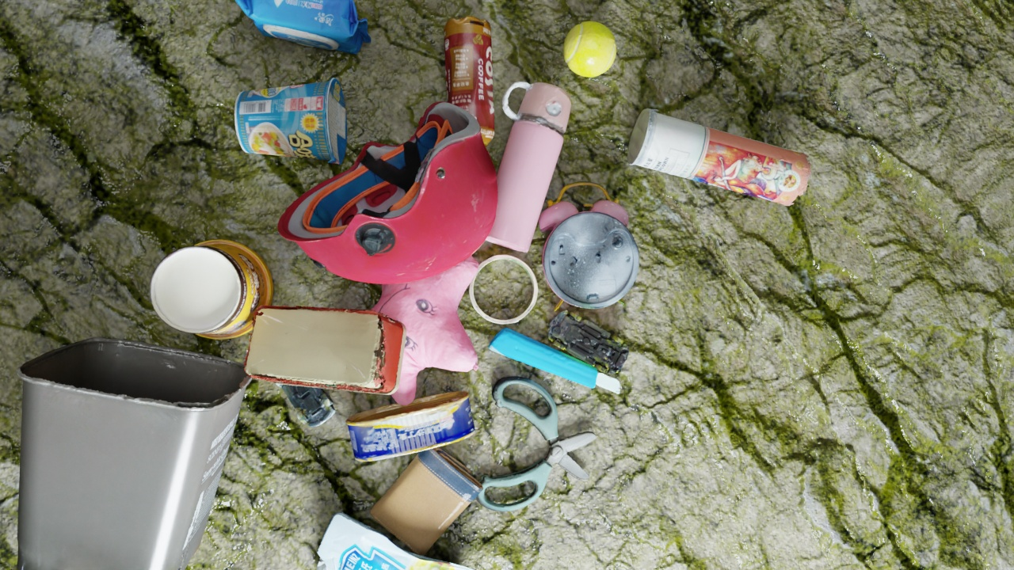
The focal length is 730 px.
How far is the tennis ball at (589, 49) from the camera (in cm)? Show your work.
Opposite edges: (589, 21), (589, 78)
True size across the view ~ 7.0 cm
Apparent size = 78 - 21 = 57 px
Depth = focal length * true size / apparent size = 730 * 7.0 / 57 = 89.6 cm
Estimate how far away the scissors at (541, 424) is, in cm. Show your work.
Opposite edges: (516, 376), (516, 510)
True size across the view ~ 16.7 cm
Apparent size = 510 - 376 = 134 px
Depth = focal length * true size / apparent size = 730 * 16.7 / 134 = 91.0 cm
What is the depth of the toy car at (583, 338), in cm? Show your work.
Opposite edges: (550, 322), (626, 360)
True size across the view ~ 10.6 cm
Apparent size = sqrt((626 - 550)**2 + (360 - 322)**2) = 85 px
Depth = focal length * true size / apparent size = 730 * 10.6 / 85 = 91.0 cm
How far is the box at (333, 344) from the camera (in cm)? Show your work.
Opposite edges: (250, 338), (402, 355)
True size across the view ~ 16.8 cm
Apparent size = sqrt((402 - 250)**2 + (355 - 338)**2) = 153 px
Depth = focal length * true size / apparent size = 730 * 16.8 / 153 = 80.2 cm
